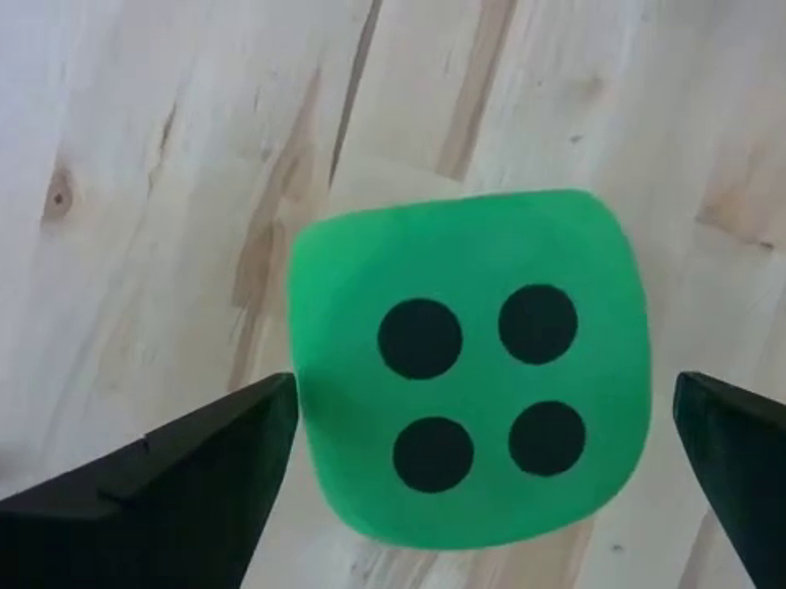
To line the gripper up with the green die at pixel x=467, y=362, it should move 0.5 cm left and 0.7 cm up.
